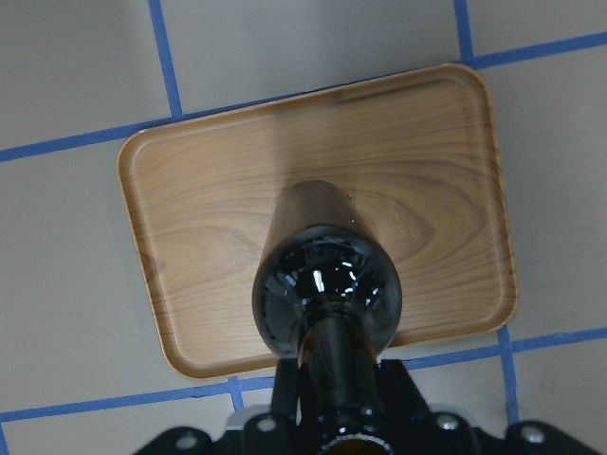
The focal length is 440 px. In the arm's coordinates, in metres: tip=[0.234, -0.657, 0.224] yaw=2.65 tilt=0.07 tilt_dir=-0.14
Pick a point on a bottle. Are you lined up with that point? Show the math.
Bottle: at (328, 295)
Going straight down, the gripper lands at: (338, 261)
Gap right in the picture ≈ -0.004 m
Gap up in the picture ≈ 0.027 m (measured parallel to the ground, though from here the point appears below the landing spot)
Picture right, in the arm's axes = (cos(yaw), sin(yaw)) = (cos(2.65), sin(2.65)) = (-0.882, 0.472)
Picture up, in the arm's axes = (-sin(yaw), cos(yaw)) = (-0.472, -0.882)
Move = gap right * picture right + gap up * picture up = -0.004 * (-0.882, 0.472) + 0.027 * (-0.472, -0.882) = (-0.009, -0.026) m
New position = tip + move = (0.234, -0.657) + (-0.009, -0.026) = (0.225, -0.683) m
Distance to move = sqrt((-0.009)^2 + (-0.026)^2) = 0.028 m
Lined up (within 0.02 m)? 0.028 >= 0.02, so no
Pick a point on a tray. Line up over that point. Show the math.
Tray: at (210, 190)
Going straight down, the gripper lands at: (338, 261)
Gap right in the picture ≈ -0.109 m
Gap up in the picture ≈ 0.064 m
Picture right, in the arm's axes = (cos(yaw), sin(yaw)) = (cos(2.65), sin(2.65)) = (-0.882, 0.472)
Picture up, in the arm's axes = (-sin(yaw), cos(yaw)) = (-0.472, -0.882)
Move = gap right * picture right + gap up * picture up = -0.109 * (-0.882, 0.472) + 0.064 * (-0.472, -0.882) = (0.066, -0.108) m
New position = tip + move = (0.234, -0.657) + (0.066, -0.108) = (0.300, -0.765) m
Distance to move = sqrt(0.066^2 + (-0.108)^2) = 0.127 m
Lined up to begin with (within 0.02 m)? 0.127 >= 0.02, so no
